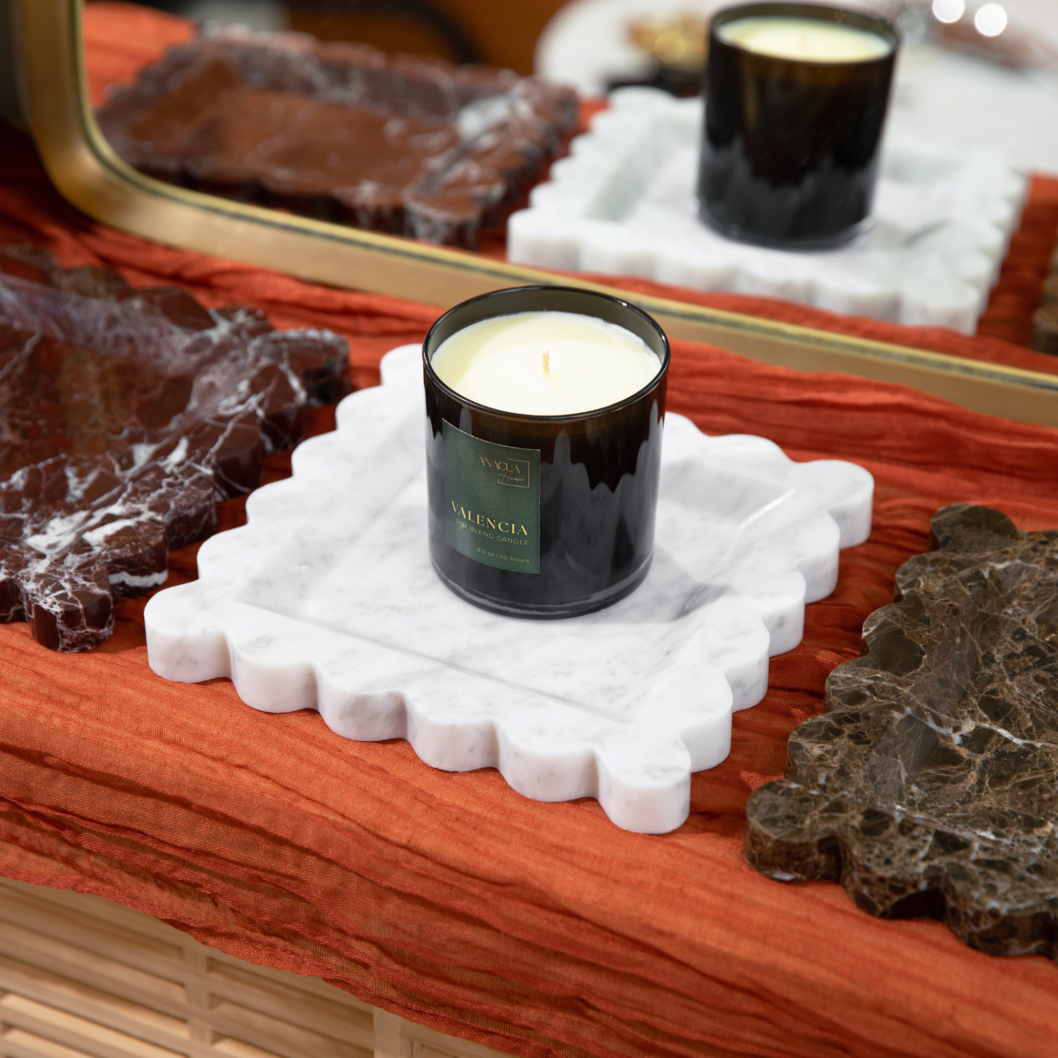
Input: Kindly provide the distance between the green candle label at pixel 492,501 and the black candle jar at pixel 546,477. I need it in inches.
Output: Approximately 0.9 in.
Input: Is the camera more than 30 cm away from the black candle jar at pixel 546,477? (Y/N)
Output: Y.
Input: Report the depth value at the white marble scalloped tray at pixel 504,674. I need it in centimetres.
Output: Roughly 70.8 cm.
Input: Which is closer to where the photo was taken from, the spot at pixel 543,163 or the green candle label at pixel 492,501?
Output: The green candle label at pixel 492,501 is closer.
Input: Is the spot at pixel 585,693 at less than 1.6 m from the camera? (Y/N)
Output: Y.
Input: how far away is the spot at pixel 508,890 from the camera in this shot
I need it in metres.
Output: I'd estimate 0.666 m.
